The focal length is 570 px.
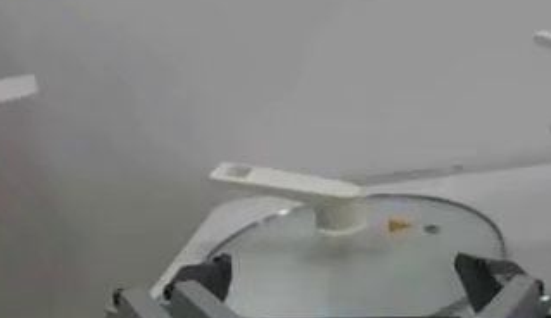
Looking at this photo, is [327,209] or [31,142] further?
[31,142]

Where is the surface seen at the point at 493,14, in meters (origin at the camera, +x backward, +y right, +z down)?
(-0.680, 0.269, -0.178)

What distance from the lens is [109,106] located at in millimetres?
843

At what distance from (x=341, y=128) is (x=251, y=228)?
0.658 ft

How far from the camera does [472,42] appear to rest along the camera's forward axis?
694mm

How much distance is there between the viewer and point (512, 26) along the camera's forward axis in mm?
678

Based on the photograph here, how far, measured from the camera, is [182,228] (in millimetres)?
865

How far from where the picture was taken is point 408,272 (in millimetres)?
479

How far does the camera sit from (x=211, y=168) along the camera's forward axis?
0.828 metres

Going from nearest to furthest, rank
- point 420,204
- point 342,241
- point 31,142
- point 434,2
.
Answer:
point 342,241, point 420,204, point 434,2, point 31,142

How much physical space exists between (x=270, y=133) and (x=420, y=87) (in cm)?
21.4

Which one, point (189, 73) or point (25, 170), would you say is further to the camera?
point (25, 170)

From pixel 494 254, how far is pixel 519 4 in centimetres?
34.8

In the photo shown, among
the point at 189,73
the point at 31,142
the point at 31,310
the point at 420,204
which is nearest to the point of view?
the point at 420,204

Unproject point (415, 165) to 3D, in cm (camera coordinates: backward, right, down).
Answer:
(-75.3, 18.8, 0.8)

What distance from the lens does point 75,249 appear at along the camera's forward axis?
92.4cm

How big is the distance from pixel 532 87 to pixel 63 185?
2.270 feet

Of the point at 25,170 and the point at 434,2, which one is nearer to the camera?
the point at 434,2

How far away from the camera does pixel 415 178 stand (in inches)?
28.98

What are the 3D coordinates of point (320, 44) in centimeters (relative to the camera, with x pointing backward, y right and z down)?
(-74.3, 6.0, -15.1)

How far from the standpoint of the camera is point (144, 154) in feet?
2.787

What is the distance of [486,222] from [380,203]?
0.131 m

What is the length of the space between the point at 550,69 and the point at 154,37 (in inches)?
20.62
